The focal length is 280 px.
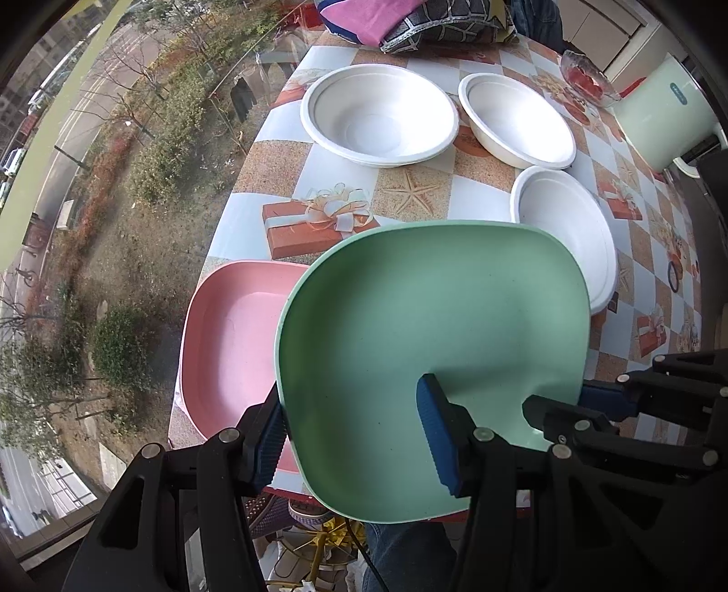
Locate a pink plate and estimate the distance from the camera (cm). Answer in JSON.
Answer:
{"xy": [232, 345], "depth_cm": 19.8}

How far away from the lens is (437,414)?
0.291 feet

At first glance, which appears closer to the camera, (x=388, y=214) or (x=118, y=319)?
(x=388, y=214)

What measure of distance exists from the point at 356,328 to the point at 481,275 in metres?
0.058

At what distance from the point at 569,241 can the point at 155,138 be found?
1.905m

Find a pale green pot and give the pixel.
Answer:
(659, 119)

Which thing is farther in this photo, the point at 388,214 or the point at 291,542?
the point at 291,542

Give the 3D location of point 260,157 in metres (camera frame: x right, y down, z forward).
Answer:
(-0.090, -0.140, 0.221)

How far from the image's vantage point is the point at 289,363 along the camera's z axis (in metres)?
0.104

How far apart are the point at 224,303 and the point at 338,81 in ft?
0.710

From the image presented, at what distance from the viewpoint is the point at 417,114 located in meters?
0.213

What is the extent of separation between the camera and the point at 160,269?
992 mm

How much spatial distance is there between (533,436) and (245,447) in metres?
0.136

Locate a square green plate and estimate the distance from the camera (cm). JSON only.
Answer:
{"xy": [432, 328], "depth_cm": 11.5}

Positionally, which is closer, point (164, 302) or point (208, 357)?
point (208, 357)

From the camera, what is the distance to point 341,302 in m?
0.110

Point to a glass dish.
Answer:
(587,82)

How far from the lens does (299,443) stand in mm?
107

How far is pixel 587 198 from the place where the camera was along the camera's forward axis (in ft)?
0.567

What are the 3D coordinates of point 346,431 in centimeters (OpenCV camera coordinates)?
(-0.5, 5.5, 11.9)

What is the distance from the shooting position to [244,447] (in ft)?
0.232

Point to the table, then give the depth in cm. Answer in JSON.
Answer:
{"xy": [414, 191], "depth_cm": 21.8}
